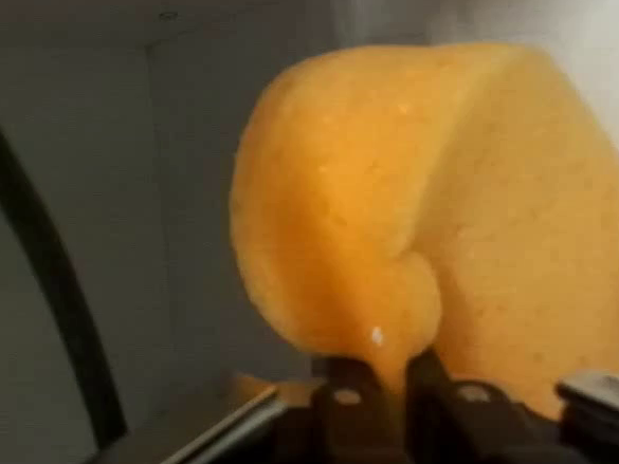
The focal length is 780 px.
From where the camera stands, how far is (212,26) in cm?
34.5

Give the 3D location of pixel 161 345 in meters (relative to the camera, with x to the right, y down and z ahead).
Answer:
(-0.078, 0.059, 0.399)

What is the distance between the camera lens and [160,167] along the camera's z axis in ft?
1.29

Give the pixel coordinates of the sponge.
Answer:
[438, 209]

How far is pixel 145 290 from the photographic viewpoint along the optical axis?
0.39 m

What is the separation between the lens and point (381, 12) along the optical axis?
0.27m

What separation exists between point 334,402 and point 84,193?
0.28 m

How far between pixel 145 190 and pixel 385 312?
267 millimetres

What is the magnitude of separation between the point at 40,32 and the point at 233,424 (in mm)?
263

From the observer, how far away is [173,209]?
1.276ft

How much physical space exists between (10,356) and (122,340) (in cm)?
5.7

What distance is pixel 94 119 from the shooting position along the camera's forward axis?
1.234ft

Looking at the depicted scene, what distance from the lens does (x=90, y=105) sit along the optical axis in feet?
1.23

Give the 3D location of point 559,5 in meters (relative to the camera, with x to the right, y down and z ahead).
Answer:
(0.066, -0.060, 0.221)

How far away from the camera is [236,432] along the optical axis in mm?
118

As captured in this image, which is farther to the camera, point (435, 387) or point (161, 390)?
point (161, 390)

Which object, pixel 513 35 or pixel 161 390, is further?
pixel 161 390
